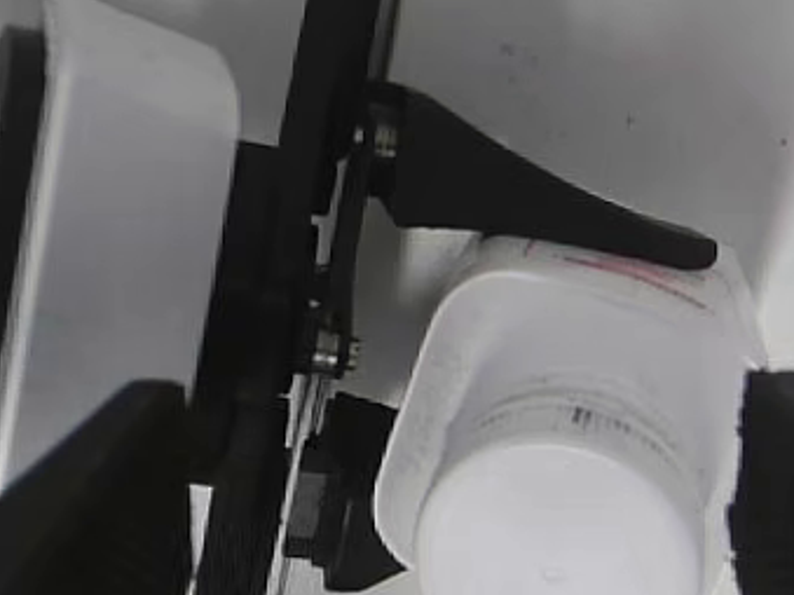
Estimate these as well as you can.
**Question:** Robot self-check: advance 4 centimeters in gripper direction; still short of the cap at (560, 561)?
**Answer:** no

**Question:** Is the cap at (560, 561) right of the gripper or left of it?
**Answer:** right

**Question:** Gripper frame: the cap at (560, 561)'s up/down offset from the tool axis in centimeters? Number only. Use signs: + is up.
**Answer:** -3.0

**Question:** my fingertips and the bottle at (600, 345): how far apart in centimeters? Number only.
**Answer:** 5.6

